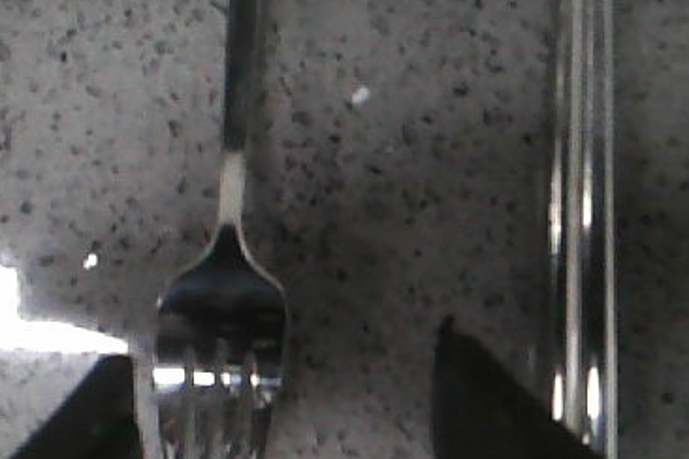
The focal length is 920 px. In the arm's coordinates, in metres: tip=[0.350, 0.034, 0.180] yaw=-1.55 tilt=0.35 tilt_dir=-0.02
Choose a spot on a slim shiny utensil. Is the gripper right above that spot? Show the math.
Slim shiny utensil: at (580, 341)
Spot straight below the gripper: (287, 329)
Gap right in the picture ≈ 0.058 m
Gap up in the picture ≈ -0.005 m
Picture right, in the arm's axes = (cos(yaw), sin(yaw)) = (cos(-1.55), sin(-1.55)) = (0.021, -1.000)
Picture up, in the arm's axes = (-sin(yaw), cos(yaw)) = (1.000, 0.021)
Move = gap right × picture right + gap up × picture up = 0.058 × (0.021, -1.000) + (-0.005) × (1.000, 0.021) = (-0.004, -0.058) m
New position = tip + move = (0.350, 0.034) + (-0.004, -0.058) = (0.346, -0.024) m
Length of the move = √((-0.004)² + (-0.058)²) = 0.058 m
Lined up (within 0.02 m)? 0.058 ≥ 0.02, so no
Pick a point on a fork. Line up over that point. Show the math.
Fork: at (224, 315)
Spot straight below the gripper: (287, 329)
Gap right in the picture ≈ -0.012 m
Gap up in the picture ≈ 0.003 m
Picture right, in the arm's axes = (cos(yaw), sin(yaw)) = (cos(-1.55), sin(-1.55)) = (0.021, -1.000)
Picture up, in the arm's axes = (-sin(yaw), cos(yaw)) = (1.000, 0.021)
Move = gap right × picture right + gap up × picture up = -0.012 × (0.021, -1.000) + 0.003 × (1.000, 0.021) = (0.003, 0.012) m
New position = tip + move = (0.350, 0.034) + (0.003, 0.012) = (0.353, 0.046) m
Length of the move = √(0.003² + 0.012²) = 0.012 m
Lined up before the move (within 0.02 m)? 0.012 < 0.02, so yes
